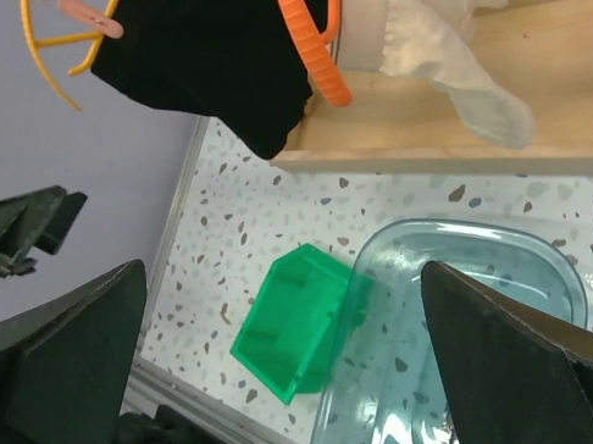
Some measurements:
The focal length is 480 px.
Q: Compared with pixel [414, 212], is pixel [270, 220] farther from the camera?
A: Yes.
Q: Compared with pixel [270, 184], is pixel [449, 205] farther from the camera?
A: No.
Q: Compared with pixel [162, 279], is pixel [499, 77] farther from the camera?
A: No.
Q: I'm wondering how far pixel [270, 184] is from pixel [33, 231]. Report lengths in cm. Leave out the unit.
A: 42.3
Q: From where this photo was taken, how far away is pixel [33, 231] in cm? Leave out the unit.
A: 43.8
